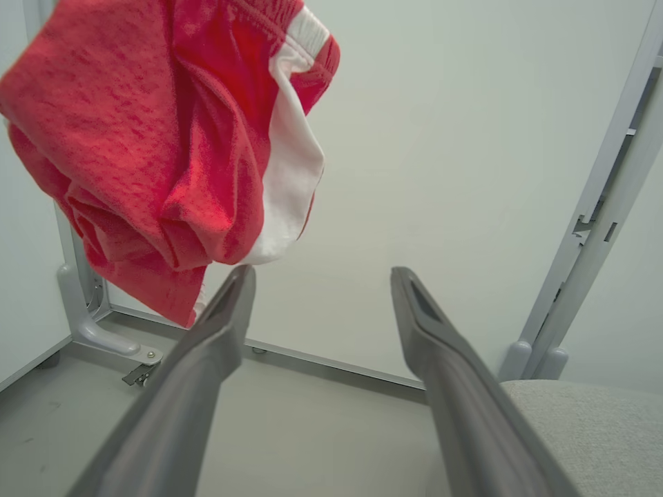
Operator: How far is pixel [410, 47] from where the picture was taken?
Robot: About 539 millimetres
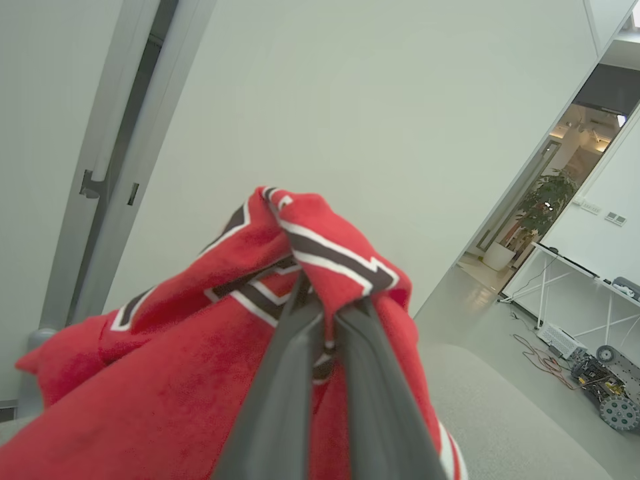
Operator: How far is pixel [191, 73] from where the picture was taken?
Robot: About 414 millimetres
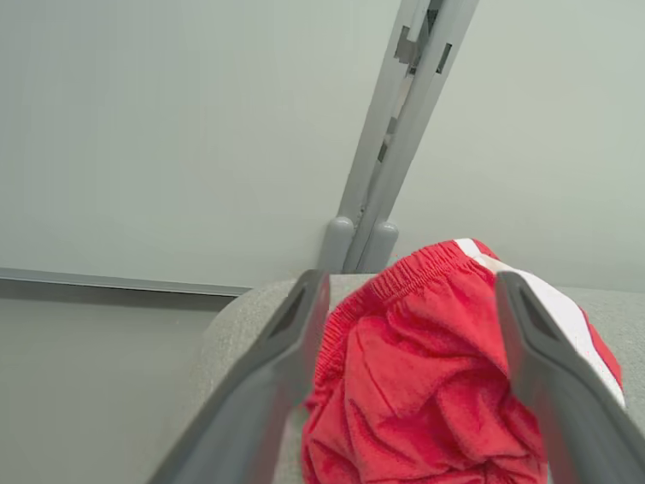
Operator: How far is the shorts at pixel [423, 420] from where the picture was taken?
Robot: About 185 millimetres
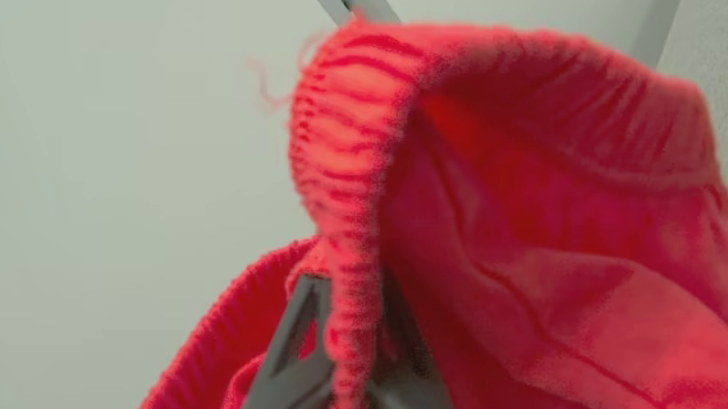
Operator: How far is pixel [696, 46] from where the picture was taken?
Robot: About 674 millimetres
